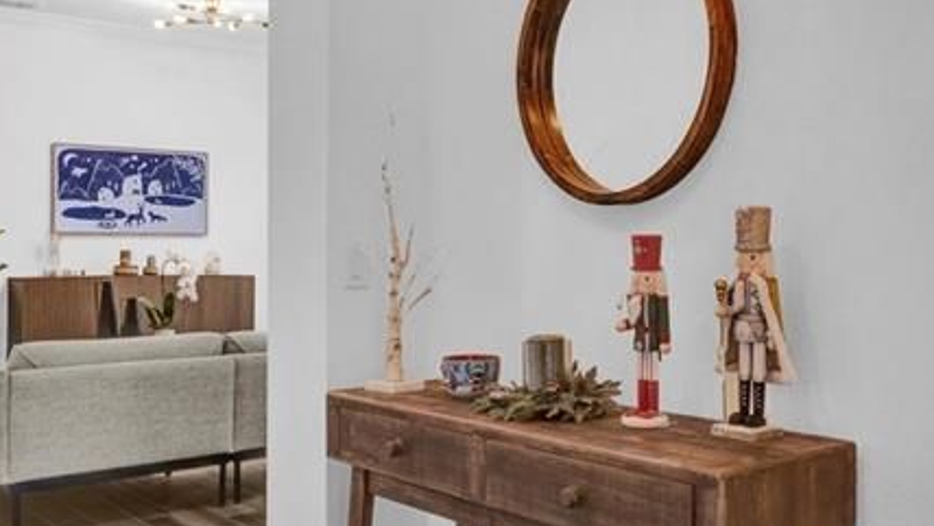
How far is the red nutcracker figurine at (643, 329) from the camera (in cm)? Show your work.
Endpoints: (640, 233), (648, 428)
Physical span ≈ 34.7 cm
Apparent span = sqrt((648 - 640)^2 + (428 - 233)^2) = 195 px
Focal length ≈ 1070 px
Depth = focal length * physical span / apparent span = 1070 * 34.7 / 195 = 190.4 cm
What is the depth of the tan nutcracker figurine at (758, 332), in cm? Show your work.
Endpoints: (746, 205), (758, 429)
Physical span ≈ 37.7 cm
Apparent span = sqrt((758 - 746)^2 + (429 - 205)^2) = 224 px
Depth = focal length * physical span / apparent span = 1070 * 37.7 / 224 = 180.1 cm
